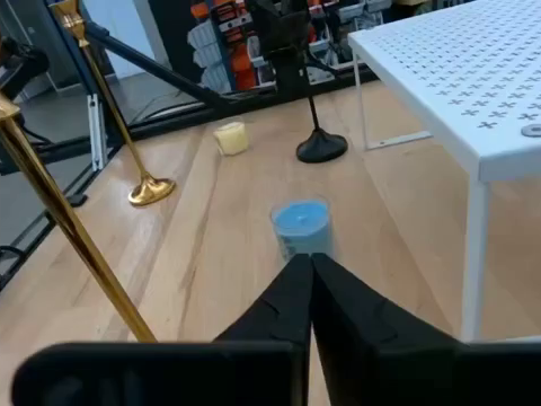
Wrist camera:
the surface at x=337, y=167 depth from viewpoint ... 0.444 m
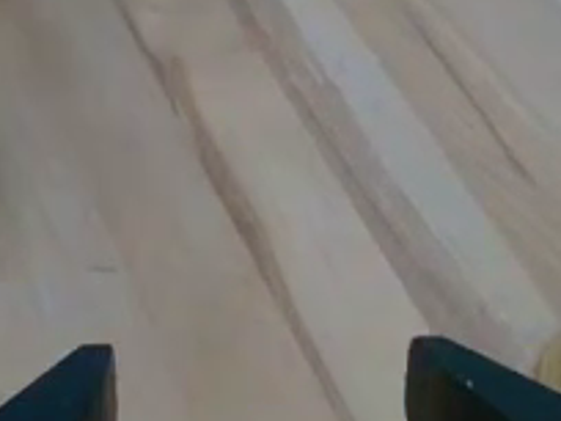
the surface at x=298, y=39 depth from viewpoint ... 0.408 m
